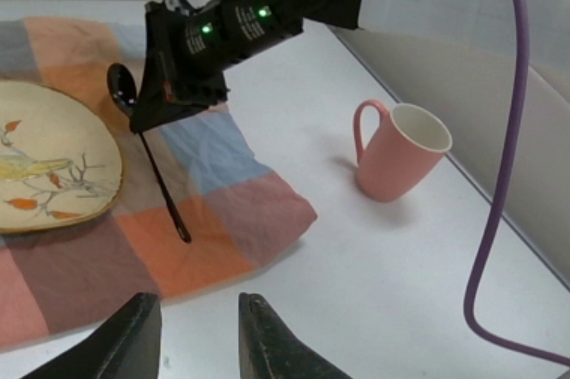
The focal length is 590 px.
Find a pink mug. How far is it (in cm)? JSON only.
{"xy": [395, 149], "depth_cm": 66.7}
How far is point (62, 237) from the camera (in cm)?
51.9
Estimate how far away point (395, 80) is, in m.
0.966
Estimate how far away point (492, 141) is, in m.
0.857
